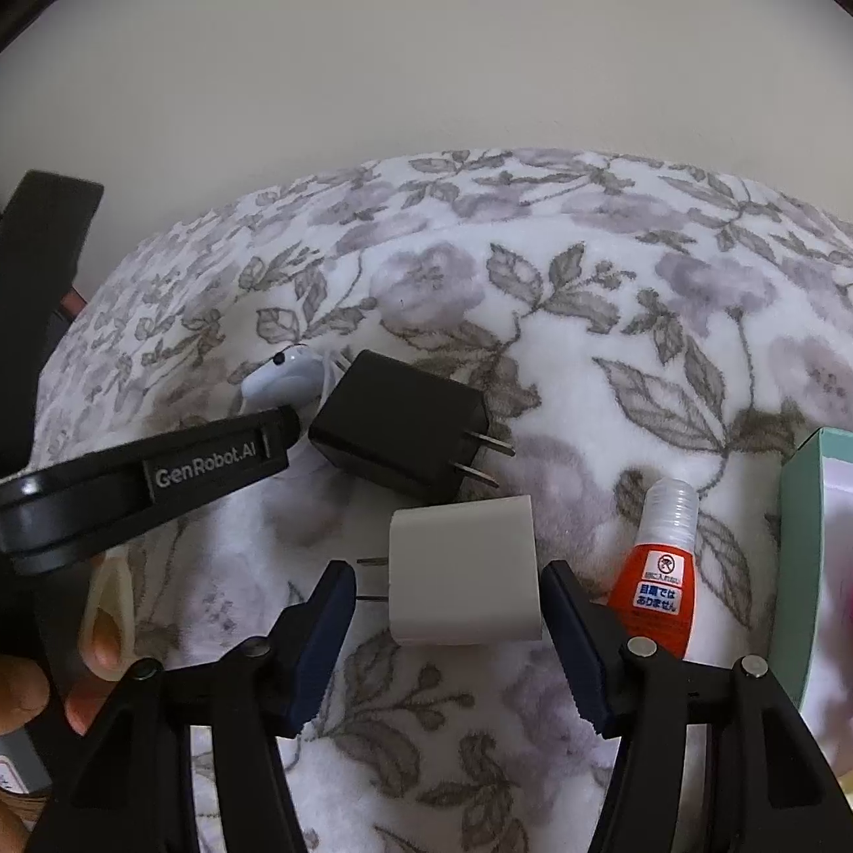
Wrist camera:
Prompt: If the gripper fingers can only open to 0.78 in, is the white adapter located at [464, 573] too wide to fit between them? Format: JSON
Response: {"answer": true}

Prompt: Someone wants to drag the white adapter to the orange bottle. Do they drag it right or left in the picture? Format: JSON
Response: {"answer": "right"}

